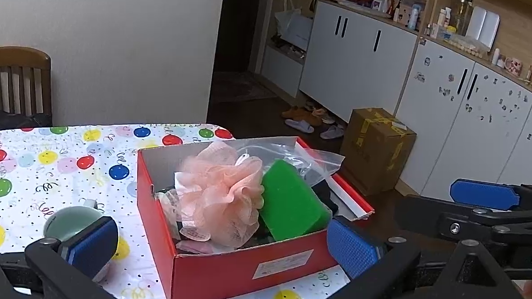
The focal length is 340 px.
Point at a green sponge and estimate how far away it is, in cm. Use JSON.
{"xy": [292, 212], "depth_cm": 38.9}
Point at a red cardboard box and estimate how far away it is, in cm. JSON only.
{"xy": [192, 279], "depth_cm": 34.0}
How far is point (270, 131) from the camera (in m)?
2.442
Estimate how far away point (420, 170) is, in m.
1.776
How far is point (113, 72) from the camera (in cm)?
133.9
